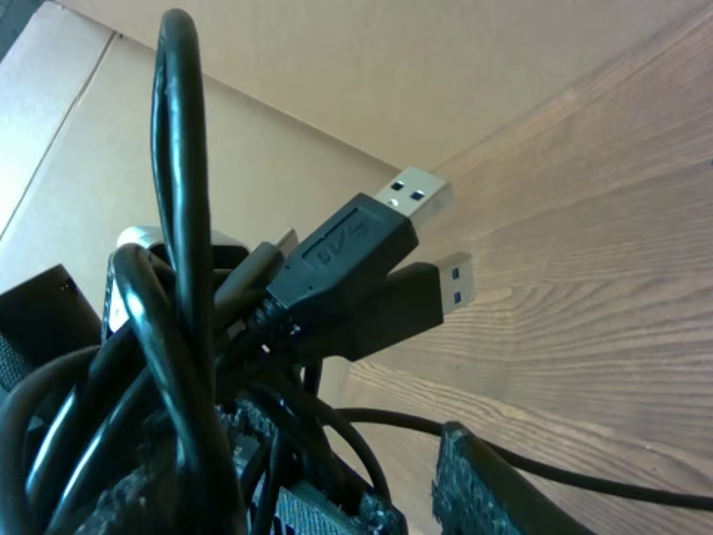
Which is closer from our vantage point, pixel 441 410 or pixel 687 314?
pixel 687 314

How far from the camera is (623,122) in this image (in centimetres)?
47.1

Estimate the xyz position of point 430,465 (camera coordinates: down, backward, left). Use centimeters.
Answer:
(23.3, -57.1, -8.6)

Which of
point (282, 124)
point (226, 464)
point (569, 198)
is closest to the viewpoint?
point (226, 464)

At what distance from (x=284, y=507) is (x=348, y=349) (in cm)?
4.6

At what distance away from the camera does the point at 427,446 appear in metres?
0.593

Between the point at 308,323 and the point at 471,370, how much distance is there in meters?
0.473

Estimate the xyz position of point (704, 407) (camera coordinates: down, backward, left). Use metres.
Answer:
(0.087, -0.307, -0.215)

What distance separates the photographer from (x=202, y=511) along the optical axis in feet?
0.255

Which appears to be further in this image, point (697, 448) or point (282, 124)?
point (282, 124)

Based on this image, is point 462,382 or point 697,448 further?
point 462,382

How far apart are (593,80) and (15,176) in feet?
3.129

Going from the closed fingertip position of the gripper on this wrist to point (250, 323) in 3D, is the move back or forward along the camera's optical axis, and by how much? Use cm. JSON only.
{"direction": "forward", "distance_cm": 2.3}

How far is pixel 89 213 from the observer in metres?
0.887

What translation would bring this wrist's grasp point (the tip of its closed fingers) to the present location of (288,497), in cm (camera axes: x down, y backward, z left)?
(2.7, -3.4, 1.3)

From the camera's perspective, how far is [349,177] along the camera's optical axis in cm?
102.8

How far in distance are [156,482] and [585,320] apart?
42.4cm

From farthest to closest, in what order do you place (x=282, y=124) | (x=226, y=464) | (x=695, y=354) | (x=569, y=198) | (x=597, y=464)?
(x=282, y=124) > (x=569, y=198) > (x=597, y=464) > (x=695, y=354) > (x=226, y=464)

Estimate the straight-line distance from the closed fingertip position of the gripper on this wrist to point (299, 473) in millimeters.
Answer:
48

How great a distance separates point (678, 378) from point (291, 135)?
2.753 ft

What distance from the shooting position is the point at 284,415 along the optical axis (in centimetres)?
12.9

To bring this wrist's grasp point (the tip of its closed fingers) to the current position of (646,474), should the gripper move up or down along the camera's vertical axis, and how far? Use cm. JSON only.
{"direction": "down", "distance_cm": 10.2}

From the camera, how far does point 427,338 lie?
696 millimetres

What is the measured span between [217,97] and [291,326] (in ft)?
3.169

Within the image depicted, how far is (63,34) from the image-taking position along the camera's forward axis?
2.991 ft

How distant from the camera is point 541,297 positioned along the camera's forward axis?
0.490 m

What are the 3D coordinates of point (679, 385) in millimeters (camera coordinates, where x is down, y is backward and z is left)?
(78, -326, -212)
